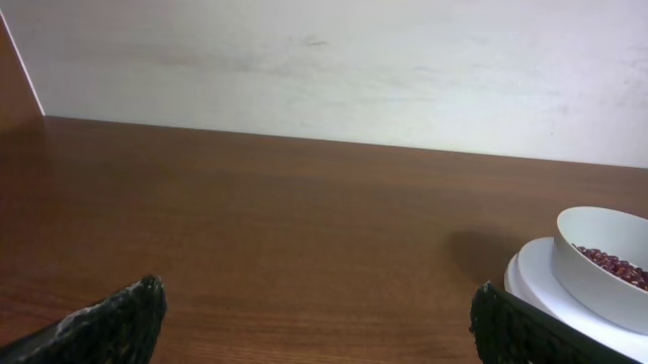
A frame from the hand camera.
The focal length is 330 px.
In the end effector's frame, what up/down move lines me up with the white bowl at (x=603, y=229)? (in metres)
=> down 0.103 metres
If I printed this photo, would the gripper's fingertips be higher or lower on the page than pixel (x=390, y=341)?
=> higher
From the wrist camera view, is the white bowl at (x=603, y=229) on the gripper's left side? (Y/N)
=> N
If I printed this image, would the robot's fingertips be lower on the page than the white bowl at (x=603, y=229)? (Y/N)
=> Y
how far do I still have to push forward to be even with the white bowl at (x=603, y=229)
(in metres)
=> 0.189 metres
